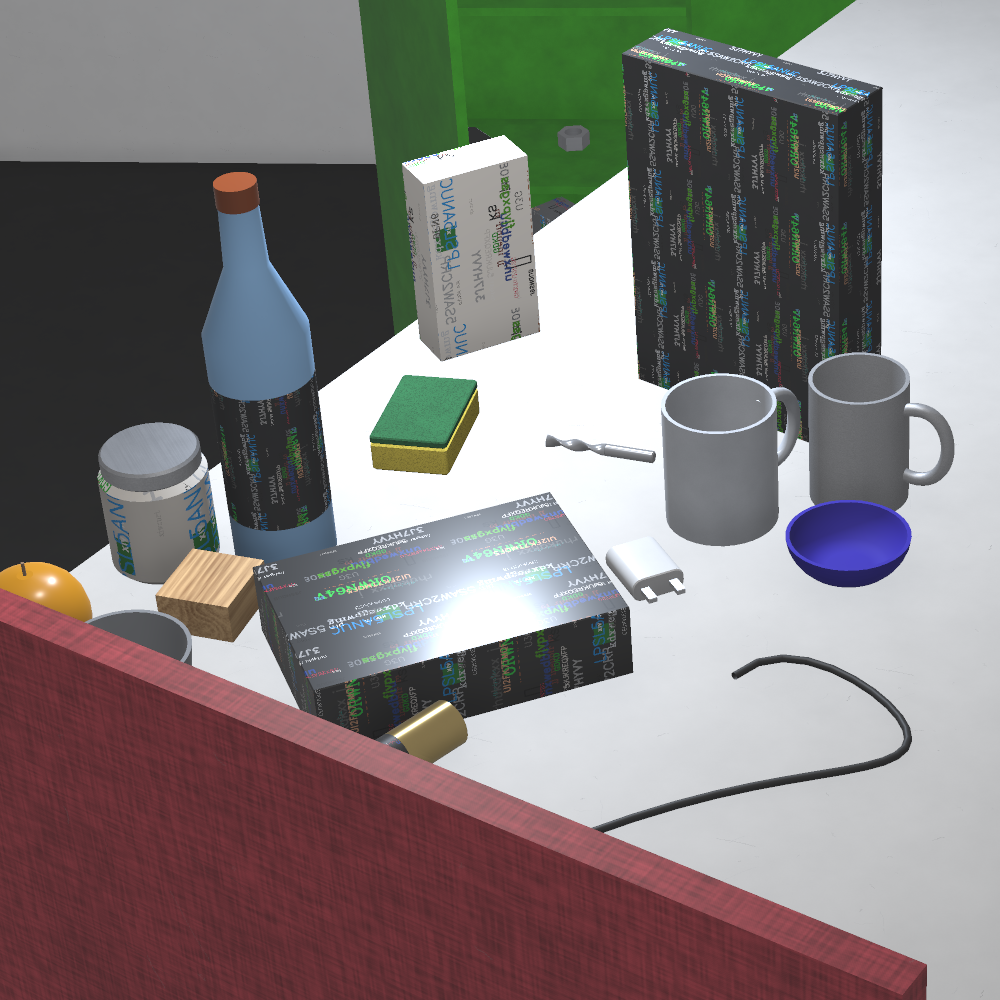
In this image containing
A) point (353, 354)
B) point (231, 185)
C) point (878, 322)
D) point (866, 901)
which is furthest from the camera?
point (353, 354)

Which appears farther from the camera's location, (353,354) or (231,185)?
(353,354)

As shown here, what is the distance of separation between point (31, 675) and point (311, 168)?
10.359ft

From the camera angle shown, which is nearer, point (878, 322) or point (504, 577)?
point (504, 577)

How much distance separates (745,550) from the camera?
195.3 cm

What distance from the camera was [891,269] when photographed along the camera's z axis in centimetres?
228.3

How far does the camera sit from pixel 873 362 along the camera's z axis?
1.98m

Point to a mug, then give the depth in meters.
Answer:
(724, 457), 1.917 meters

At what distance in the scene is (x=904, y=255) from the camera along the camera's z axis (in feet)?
7.55

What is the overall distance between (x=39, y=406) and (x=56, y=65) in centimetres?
80.7

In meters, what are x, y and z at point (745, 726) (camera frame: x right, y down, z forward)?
(0.162, 0.150, 1.783)

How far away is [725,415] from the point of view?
1991mm

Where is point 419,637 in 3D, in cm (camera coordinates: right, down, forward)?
(-5.4, 9.2, 179.8)

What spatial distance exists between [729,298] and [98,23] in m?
2.50

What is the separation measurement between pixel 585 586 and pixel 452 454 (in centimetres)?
27.1

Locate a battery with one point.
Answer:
(429,732)

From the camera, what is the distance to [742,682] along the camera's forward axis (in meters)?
1.82

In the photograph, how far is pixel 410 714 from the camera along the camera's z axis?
5.886 feet

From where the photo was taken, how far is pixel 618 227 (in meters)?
2.38
